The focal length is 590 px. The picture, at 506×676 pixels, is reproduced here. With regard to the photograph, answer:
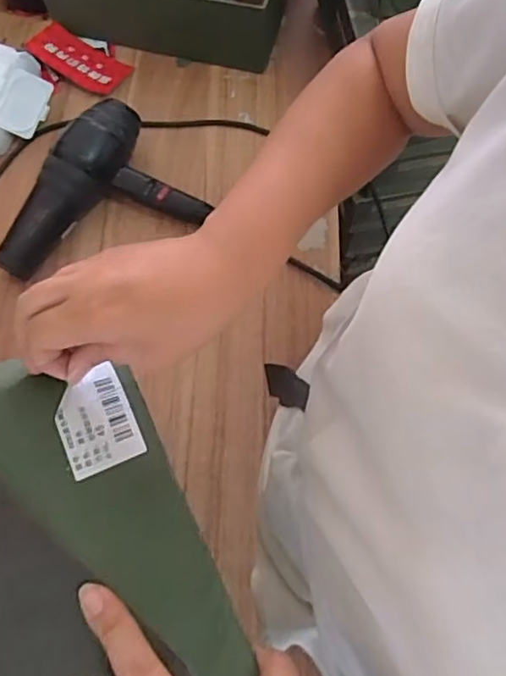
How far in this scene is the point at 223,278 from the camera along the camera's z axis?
0.334m

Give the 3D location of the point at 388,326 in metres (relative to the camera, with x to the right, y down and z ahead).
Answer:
(0.063, -0.009, 0.275)

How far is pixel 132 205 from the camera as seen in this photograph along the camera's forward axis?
2.438ft

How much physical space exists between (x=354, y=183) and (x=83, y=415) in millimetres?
222

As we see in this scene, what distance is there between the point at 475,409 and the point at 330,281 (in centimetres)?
49.2

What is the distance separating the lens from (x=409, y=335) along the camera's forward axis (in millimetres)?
262

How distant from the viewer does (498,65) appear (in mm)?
266

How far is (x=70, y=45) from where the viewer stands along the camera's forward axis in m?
0.796

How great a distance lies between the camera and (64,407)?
0.369m

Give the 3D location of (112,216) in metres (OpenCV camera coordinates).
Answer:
(-0.178, -0.164, 0.751)

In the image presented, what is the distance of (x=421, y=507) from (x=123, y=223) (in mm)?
589

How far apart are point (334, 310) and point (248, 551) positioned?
0.908ft

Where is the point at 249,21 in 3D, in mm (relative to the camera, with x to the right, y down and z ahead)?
(-5, -490, 825)

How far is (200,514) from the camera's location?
668 mm

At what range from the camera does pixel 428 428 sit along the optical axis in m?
0.253

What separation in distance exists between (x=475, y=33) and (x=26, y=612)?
0.362m

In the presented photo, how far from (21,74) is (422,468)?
2.410 feet

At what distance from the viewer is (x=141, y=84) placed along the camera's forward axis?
2.626 ft
